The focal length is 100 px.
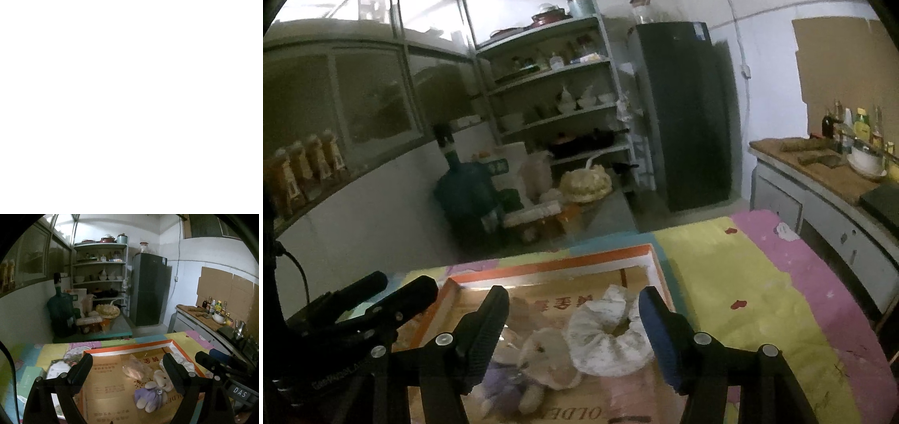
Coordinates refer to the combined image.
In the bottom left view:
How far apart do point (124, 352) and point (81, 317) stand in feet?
3.341

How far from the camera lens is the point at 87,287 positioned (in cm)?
173.9

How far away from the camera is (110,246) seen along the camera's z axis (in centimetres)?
141.5

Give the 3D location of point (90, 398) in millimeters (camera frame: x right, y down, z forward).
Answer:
(-84, 158, 164)

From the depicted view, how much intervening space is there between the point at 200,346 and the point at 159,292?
1.699 m

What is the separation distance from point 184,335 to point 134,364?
1.058 feet

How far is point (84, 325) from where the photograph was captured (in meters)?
0.859

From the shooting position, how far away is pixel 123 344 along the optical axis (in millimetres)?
349

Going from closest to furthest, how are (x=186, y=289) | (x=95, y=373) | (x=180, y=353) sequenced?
(x=95, y=373)
(x=180, y=353)
(x=186, y=289)

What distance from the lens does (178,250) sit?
130.0cm

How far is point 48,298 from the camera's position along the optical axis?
67.8 cm

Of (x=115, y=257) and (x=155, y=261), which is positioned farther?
(x=115, y=257)

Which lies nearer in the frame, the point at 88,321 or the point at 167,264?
the point at 88,321

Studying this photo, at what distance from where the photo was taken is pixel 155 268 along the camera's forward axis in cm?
151.6

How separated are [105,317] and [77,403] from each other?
1.043 metres

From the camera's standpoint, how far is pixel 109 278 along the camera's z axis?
1617mm

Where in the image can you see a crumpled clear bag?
(133, 368)

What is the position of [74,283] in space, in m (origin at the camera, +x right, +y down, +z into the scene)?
(-0.960, -0.780, 1.460)
